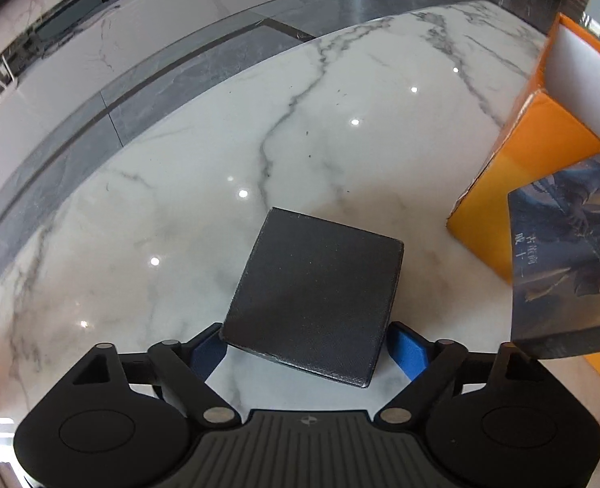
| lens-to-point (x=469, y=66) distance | 9.5 inches |
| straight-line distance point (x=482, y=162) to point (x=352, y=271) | 5.9 inches |
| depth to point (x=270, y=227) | 5.5 inches |
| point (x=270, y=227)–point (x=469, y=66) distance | 11.2 inches |
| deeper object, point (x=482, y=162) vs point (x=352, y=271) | point (x=482, y=162) |
